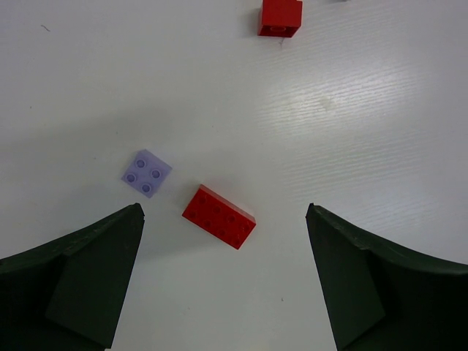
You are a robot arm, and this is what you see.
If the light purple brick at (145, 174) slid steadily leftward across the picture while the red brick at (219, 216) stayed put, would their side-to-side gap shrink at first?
No.

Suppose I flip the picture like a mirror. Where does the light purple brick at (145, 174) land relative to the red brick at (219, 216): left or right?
Right.

